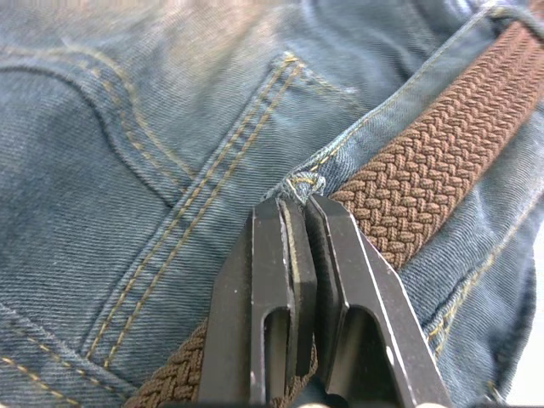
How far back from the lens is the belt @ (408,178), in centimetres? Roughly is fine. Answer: 10 centimetres
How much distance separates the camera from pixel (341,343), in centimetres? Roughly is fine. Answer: 6 centimetres
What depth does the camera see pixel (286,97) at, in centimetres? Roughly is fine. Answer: 13 centimetres
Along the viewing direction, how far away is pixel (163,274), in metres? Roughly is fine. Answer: 0.10 metres
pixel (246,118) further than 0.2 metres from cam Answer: nope
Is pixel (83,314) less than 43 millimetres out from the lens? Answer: nope
